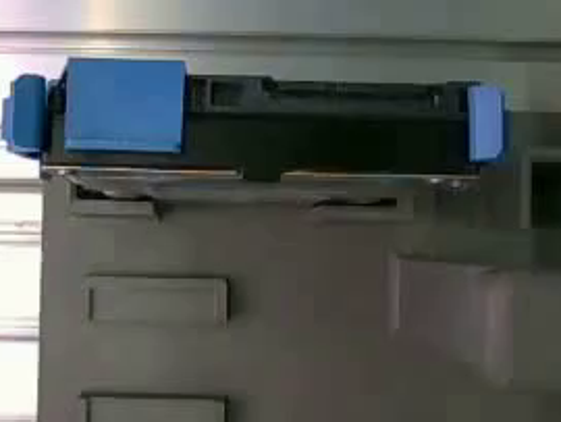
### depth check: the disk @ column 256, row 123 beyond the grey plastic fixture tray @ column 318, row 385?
nope

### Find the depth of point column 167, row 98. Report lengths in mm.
~183 millimetres

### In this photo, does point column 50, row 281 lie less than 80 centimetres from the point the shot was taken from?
yep

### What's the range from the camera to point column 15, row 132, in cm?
~17.5 centimetres

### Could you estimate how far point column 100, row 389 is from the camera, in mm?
~327 millimetres

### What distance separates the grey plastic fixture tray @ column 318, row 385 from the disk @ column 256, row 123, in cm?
~17.4 centimetres

